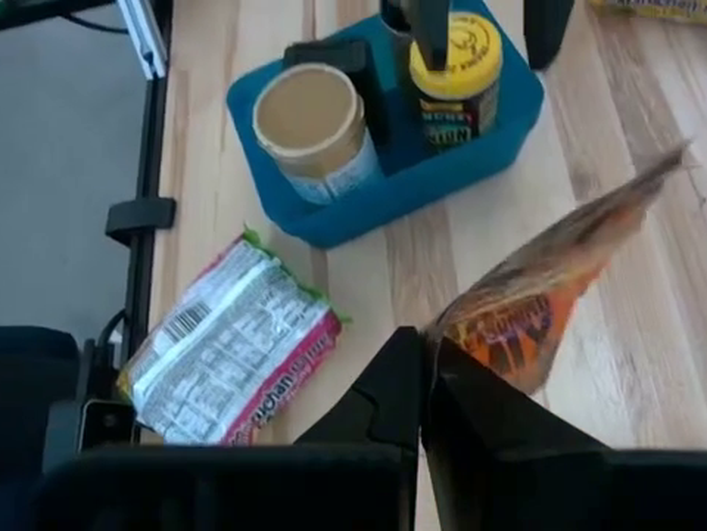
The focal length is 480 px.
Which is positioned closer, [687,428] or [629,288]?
[687,428]

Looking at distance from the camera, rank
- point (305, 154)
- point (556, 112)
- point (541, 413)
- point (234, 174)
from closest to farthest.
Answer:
point (541, 413)
point (305, 154)
point (556, 112)
point (234, 174)

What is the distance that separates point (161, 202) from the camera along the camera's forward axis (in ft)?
1.284

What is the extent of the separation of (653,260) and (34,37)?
2.290 m

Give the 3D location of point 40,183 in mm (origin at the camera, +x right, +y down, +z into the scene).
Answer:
(-1026, -268, 1607)

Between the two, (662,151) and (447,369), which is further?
(662,151)

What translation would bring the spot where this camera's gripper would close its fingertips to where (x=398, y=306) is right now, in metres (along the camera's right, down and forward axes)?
(0.015, 0.009, 0.218)

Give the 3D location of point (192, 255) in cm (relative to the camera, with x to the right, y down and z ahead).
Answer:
(-12.5, -0.7, 37.7)

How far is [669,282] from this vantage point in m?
0.291

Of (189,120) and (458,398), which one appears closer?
(458,398)

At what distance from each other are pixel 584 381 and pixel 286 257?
0.218 m

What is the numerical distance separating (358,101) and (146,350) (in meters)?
0.201

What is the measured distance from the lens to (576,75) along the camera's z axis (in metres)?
0.353

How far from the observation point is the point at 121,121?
1.617m

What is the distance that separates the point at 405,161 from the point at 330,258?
9.0 cm

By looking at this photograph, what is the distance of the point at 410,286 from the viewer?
1.080 ft

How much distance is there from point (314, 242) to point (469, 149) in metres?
0.121

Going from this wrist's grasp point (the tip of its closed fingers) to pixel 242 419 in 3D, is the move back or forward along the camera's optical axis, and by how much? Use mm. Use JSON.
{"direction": "forward", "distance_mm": 174}

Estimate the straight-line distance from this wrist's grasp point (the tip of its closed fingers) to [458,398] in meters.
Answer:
0.037

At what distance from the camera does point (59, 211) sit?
5.077ft

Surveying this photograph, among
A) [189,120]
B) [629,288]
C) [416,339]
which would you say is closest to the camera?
[416,339]

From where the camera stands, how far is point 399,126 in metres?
0.357

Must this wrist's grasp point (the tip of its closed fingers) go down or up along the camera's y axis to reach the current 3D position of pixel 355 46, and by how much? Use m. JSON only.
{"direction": "up", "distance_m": 0.156}

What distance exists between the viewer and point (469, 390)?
2.90 inches

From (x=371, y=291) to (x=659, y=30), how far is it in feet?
0.966

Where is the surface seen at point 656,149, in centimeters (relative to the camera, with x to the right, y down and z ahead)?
(21.0, -8.0, 32.0)

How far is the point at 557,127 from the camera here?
34.3cm
